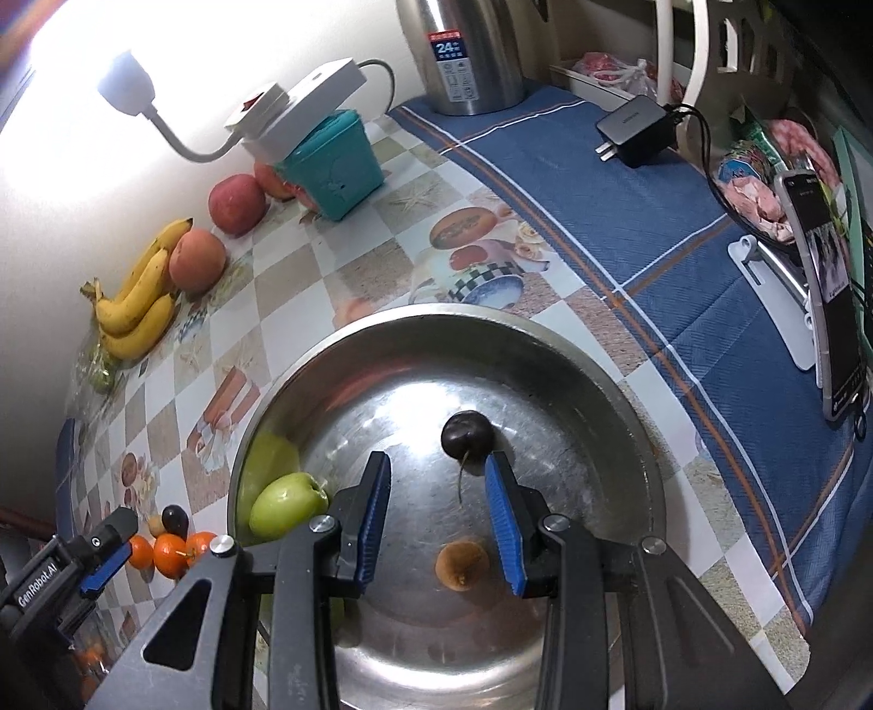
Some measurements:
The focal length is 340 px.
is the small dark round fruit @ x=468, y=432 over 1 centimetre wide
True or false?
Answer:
true
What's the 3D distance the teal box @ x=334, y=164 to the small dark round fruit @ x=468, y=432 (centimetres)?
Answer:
Somewhere around 23.9 centimetres.
